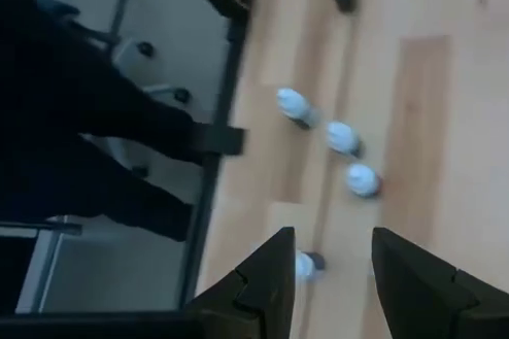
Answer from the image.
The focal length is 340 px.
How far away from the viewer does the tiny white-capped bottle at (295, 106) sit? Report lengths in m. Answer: I'd say 0.239 meters.
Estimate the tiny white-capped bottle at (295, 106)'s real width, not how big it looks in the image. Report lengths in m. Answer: Around 0.019 meters, I'd say.
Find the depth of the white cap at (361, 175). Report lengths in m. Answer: That's 0.203 meters.
